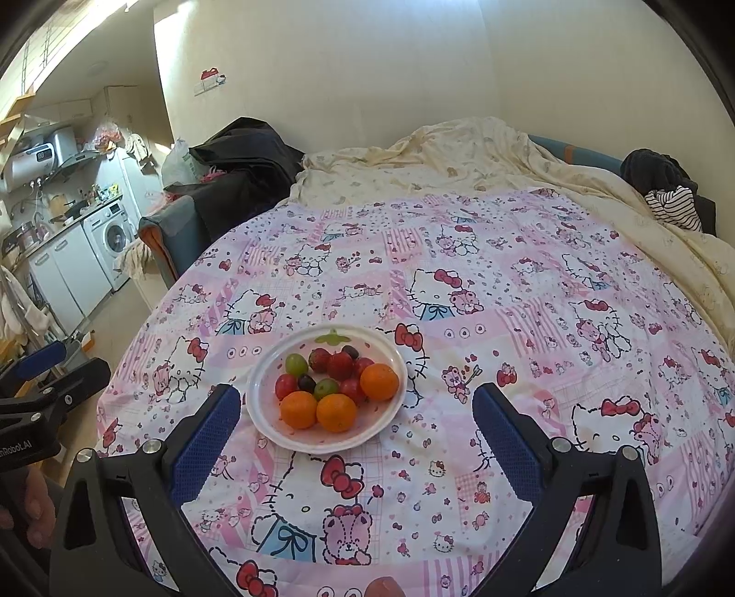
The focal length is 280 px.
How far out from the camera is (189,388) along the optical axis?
0.354 m

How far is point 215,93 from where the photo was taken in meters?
1.177

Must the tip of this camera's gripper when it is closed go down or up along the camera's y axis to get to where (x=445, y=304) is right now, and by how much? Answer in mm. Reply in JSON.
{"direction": "up", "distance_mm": 38}

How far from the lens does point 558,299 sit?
36.5cm

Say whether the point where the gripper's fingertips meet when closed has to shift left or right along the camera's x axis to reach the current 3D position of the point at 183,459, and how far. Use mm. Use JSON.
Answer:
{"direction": "left", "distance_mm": 53}

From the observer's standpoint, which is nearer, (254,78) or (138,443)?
(138,443)

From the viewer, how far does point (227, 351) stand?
399 mm

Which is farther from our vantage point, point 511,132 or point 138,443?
point 511,132

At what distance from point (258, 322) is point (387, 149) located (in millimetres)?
1286

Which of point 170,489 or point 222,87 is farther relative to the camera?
point 222,87

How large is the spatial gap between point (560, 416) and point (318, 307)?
380 millimetres

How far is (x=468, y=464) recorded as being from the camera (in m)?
0.222

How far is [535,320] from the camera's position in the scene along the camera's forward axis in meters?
0.340

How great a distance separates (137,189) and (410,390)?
3.349 metres

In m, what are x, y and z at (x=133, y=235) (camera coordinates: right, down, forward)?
(-2.331, -0.731, 2.232)

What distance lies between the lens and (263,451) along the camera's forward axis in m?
0.273

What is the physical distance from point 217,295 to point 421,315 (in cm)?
36.9

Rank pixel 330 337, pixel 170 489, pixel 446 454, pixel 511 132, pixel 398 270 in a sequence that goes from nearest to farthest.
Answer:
1. pixel 170 489
2. pixel 446 454
3. pixel 330 337
4. pixel 398 270
5. pixel 511 132

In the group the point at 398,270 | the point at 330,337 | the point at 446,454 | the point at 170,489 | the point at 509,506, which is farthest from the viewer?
the point at 398,270

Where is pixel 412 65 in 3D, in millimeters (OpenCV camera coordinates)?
(316, -1349, 1142)

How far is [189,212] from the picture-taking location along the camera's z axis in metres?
0.608

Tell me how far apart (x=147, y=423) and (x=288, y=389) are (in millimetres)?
206

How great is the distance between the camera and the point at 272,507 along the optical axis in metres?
0.209

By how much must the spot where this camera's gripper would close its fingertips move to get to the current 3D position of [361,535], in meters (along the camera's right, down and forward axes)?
(0.004, 0.164, 0.058)

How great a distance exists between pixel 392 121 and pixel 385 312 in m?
1.419

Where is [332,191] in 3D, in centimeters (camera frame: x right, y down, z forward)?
(-9.5, -45.9, 107.4)

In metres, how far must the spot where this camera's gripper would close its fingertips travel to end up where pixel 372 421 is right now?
0.188
